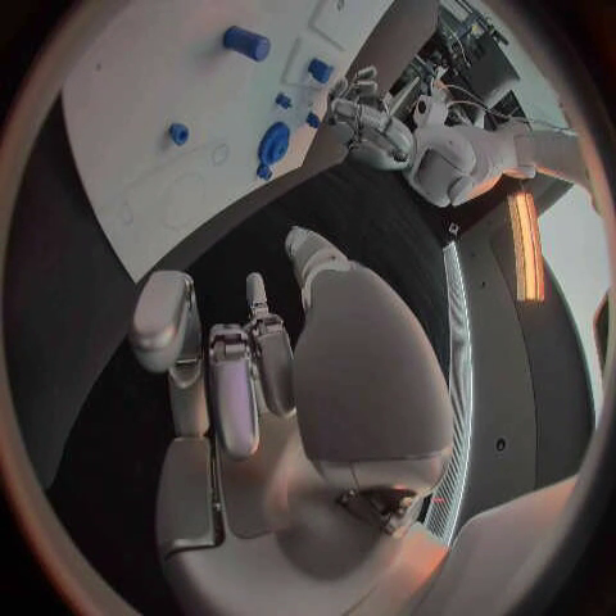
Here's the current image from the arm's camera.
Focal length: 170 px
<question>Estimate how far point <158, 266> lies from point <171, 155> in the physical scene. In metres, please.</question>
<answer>0.140 m</answer>
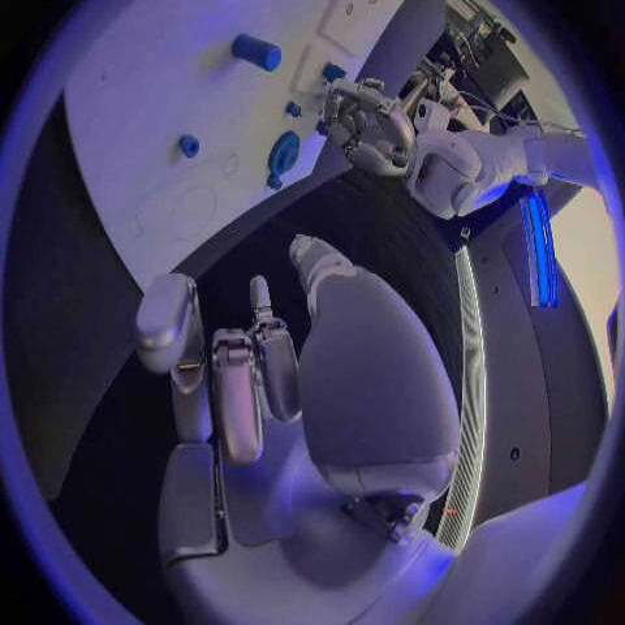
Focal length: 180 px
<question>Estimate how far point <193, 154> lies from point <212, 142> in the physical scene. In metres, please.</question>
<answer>0.048 m</answer>
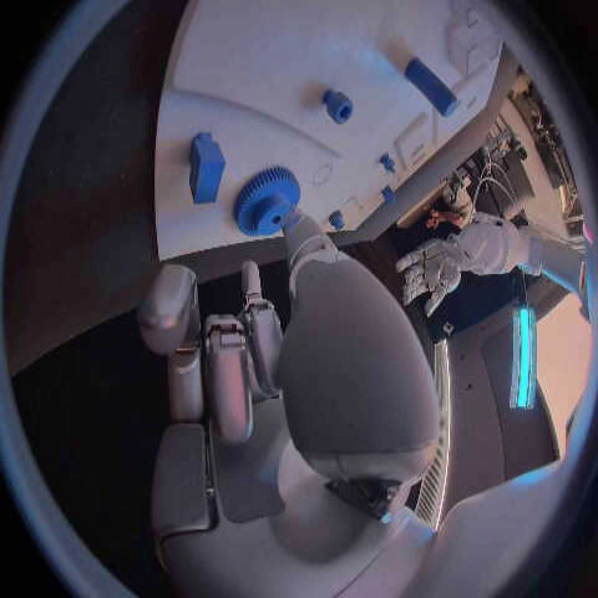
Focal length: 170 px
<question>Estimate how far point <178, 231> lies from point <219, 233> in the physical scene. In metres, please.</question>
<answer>0.042 m</answer>
